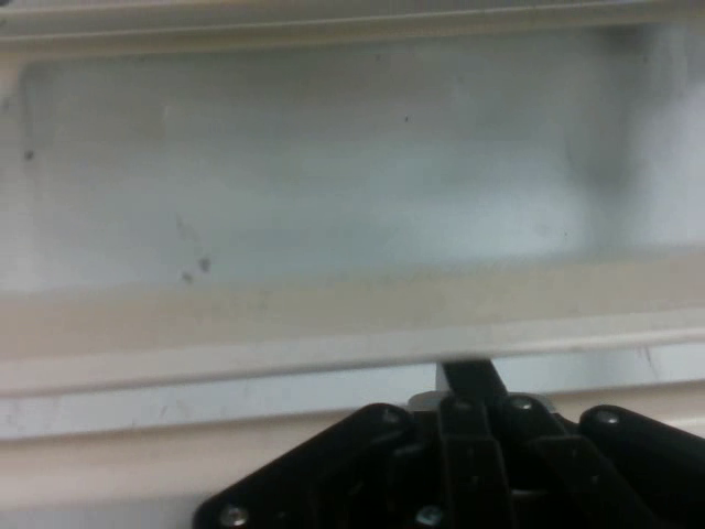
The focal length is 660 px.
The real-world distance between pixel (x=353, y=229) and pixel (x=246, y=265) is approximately 6.2cm.
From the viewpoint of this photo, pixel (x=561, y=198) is 37.9cm away.
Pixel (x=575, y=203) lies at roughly 37.9cm from the camera.
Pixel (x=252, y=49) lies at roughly 39.7cm from the camera.
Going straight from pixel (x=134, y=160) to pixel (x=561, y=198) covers 24.2cm.
